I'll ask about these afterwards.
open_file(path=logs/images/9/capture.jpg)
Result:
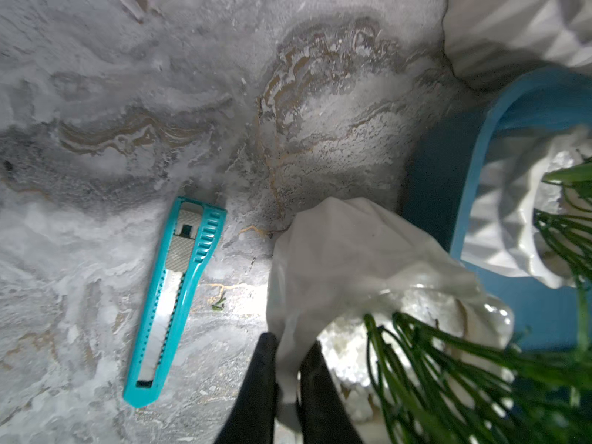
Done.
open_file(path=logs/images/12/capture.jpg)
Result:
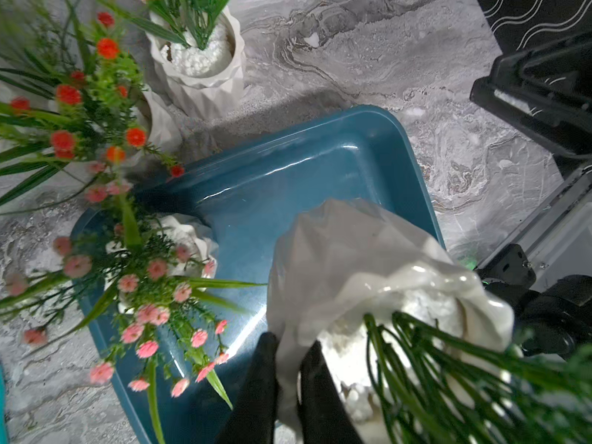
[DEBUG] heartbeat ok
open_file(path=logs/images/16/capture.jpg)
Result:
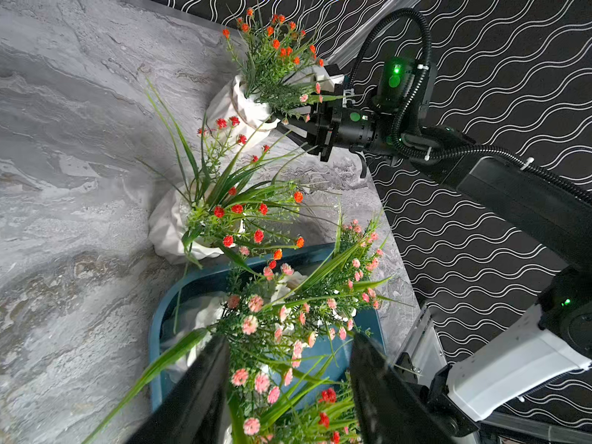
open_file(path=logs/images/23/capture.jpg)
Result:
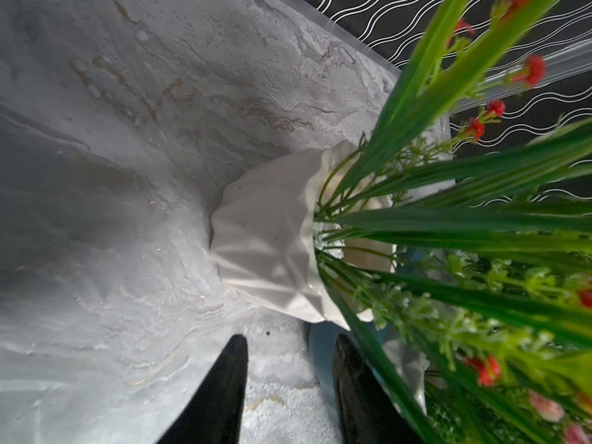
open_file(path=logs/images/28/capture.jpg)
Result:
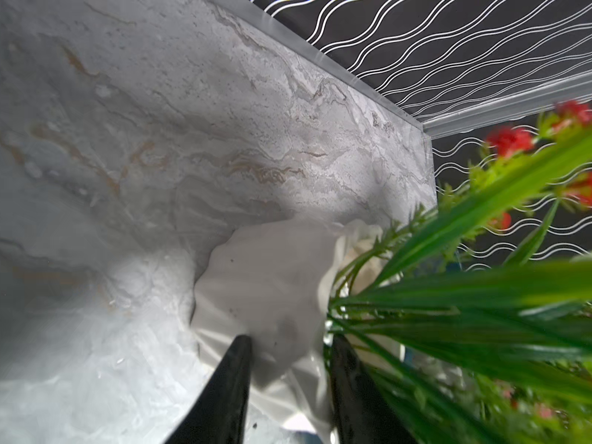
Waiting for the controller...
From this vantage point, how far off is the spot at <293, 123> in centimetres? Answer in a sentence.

In camera coordinates, the spot at <293, 123> has a depth of 19.4cm.

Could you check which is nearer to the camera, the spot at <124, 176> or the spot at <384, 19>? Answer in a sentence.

The spot at <124, 176> and the spot at <384, 19> differ in depth, and the closer of them is the spot at <124, 176>.

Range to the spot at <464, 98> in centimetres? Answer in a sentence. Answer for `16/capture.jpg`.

The image puts the spot at <464, 98> at a depth of 57.6cm.

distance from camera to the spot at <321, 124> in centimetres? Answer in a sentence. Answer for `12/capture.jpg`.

The distance from the camera to the spot at <321, 124> is 25.7cm.

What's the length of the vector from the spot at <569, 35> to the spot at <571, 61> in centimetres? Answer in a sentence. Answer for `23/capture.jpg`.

The spot at <571, 61> lies at a distance from the spot at <569, 35> of about 5.3cm.

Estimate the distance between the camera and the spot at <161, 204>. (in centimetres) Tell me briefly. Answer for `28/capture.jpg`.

The camera is separated from the spot at <161, 204> by 12.0cm.

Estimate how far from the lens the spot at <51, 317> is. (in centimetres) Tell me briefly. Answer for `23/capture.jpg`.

The spot at <51, 317> sits 10.4cm from the camera.

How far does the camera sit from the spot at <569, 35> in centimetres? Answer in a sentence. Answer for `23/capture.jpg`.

The spot at <569, 35> has a depth from the camera of 38.2cm.

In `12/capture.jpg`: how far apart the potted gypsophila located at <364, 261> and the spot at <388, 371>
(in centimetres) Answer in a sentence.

The actual distance between the potted gypsophila located at <364, 261> and the spot at <388, 371> is close to 3.6cm.

